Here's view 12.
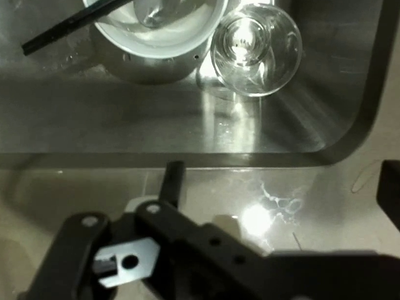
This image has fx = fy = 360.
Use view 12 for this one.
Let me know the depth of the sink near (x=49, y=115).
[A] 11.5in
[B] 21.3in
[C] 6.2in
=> A
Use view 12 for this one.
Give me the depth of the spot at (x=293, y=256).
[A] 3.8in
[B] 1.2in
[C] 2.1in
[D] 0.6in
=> A
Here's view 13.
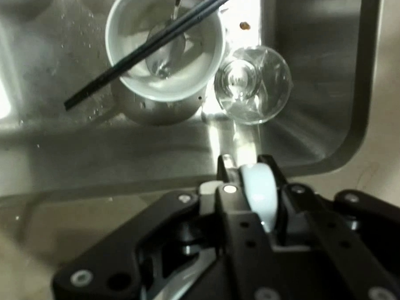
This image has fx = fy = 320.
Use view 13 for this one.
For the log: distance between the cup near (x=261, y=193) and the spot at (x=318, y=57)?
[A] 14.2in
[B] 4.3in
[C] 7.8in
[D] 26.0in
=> C
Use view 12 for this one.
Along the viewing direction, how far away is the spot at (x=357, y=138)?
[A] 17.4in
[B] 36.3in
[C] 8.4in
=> C
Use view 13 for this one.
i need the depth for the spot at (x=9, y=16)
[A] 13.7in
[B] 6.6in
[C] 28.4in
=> A
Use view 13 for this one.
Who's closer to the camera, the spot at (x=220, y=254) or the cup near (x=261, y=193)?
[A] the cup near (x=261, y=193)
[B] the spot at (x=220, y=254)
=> B
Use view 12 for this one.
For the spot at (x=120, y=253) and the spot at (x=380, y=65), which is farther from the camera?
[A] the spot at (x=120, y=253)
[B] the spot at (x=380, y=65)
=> B
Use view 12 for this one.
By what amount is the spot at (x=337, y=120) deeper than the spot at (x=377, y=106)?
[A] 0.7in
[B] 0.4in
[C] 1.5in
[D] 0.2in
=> C
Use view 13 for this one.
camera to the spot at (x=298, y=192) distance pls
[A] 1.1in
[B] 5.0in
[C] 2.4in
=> B
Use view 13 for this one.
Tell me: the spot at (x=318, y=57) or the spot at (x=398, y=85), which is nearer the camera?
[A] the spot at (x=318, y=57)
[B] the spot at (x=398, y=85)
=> B
